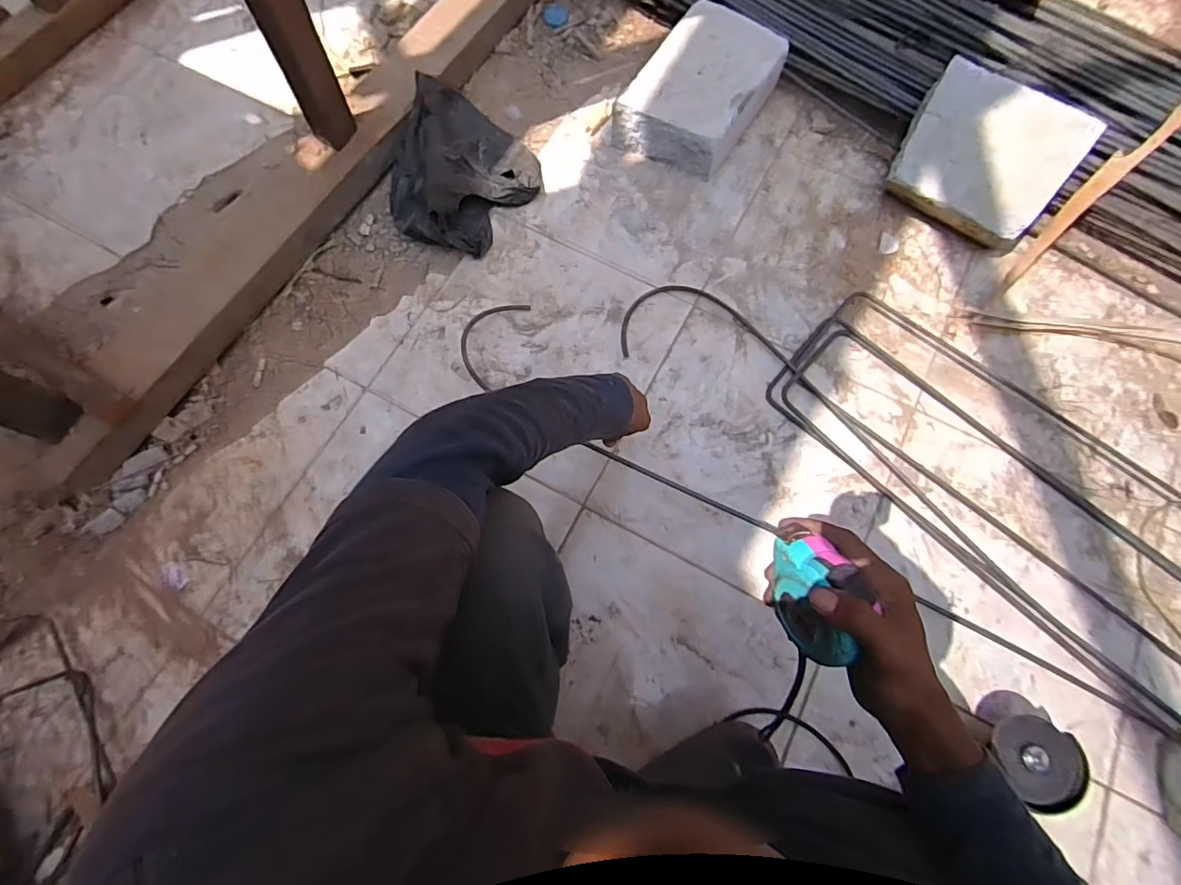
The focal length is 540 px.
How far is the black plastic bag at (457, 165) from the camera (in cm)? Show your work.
Endpoints: (460, 92), (420, 242)
Real span ≈ 27.4 cm
Span in the image = √((460 − 420)² + (242 − 92)²) = 155 px
Distance from the camera = focal length × real span / span in the image = 540 × 27.4 / 155 = 95.5 cm
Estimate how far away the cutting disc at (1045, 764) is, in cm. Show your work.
Endpoints: (1037, 715), (1037, 813)
Real span ≈ 11.4 cm
Span in the image = 813 − 715 = 98 px
Distance from the camera = focal length × real span / span in the image = 540 × 11.4 / 98 = 62.8 cm
